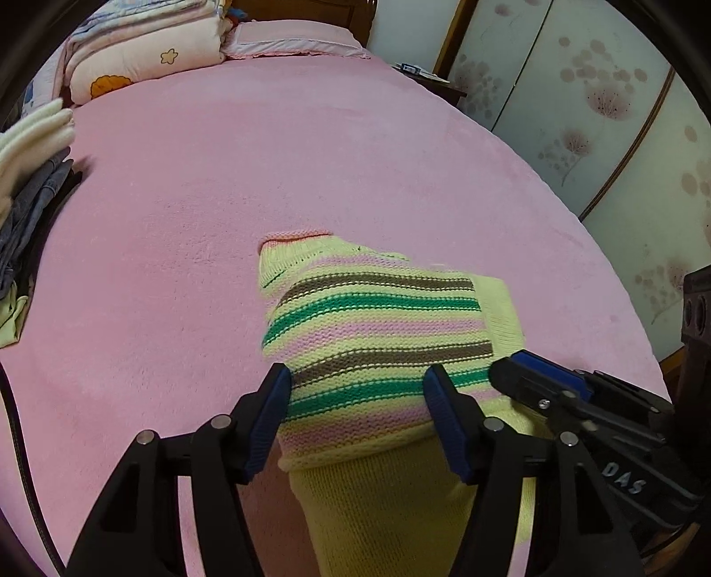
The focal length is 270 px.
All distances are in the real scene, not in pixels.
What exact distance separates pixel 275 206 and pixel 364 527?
24.0 cm

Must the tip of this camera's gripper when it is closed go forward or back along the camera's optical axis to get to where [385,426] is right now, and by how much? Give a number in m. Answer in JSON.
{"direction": "back", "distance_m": 0.025}

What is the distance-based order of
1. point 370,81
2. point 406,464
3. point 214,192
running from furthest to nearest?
point 370,81, point 214,192, point 406,464

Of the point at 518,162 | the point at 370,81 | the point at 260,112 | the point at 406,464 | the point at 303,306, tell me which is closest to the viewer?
the point at 406,464

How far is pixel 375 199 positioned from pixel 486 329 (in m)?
0.169

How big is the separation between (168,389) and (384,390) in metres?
0.124

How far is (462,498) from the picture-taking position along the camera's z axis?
9.4cm

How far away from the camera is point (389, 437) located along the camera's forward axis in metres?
0.103

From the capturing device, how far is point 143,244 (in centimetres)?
17.7

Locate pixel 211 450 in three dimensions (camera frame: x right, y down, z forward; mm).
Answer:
(-41, 43, 62)

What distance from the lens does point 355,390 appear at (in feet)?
0.370

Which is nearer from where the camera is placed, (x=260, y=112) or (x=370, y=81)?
(x=260, y=112)

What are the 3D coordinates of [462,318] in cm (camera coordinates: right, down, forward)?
(6.4, 1.0, 15.4)

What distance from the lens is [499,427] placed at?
0.072 m

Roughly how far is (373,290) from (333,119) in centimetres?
36.4

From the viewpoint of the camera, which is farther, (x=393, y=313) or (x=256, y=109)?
(x=256, y=109)

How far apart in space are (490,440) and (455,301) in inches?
3.99

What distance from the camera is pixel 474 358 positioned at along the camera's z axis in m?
0.142

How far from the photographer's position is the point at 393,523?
86 millimetres

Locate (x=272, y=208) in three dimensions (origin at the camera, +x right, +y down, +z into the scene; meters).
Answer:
(-0.073, -0.081, 0.225)

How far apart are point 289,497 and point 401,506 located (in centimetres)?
6.1

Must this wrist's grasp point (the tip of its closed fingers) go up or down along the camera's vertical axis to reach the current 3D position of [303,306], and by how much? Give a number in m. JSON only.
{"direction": "up", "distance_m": 0.032}

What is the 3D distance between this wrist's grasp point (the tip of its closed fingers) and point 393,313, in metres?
0.036

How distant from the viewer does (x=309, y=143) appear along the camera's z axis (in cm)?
30.4

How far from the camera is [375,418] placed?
10.7 centimetres

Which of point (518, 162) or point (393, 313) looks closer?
point (393, 313)

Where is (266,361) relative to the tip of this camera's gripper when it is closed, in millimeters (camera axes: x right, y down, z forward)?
(-46, -3, 6)
